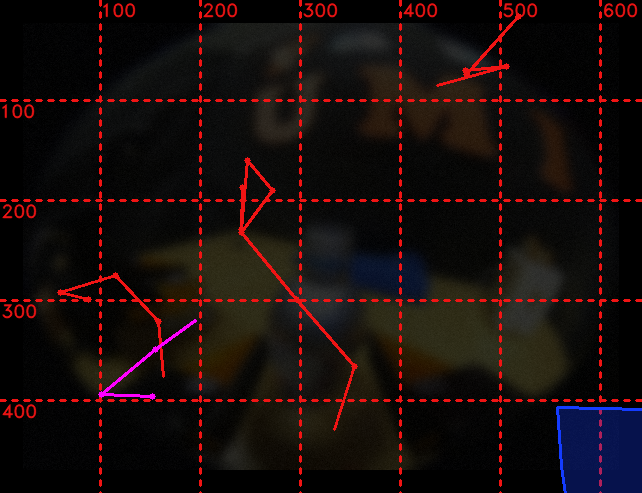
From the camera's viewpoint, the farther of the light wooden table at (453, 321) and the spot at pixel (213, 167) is the spot at pixel (213, 167).
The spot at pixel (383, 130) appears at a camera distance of 0.382 metres.
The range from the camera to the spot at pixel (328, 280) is 0.097 metres.
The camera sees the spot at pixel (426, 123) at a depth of 0.321 metres.
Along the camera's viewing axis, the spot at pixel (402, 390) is 0.067 metres out.
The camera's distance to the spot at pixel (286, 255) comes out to 0.550 metres.
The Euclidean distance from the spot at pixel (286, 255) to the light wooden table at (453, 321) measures 0.449 metres.
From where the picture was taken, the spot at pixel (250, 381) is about 0.088 metres away.
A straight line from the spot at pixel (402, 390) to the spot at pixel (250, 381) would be 0.087 metres long.
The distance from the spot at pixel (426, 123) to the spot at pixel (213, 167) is 0.779 metres.
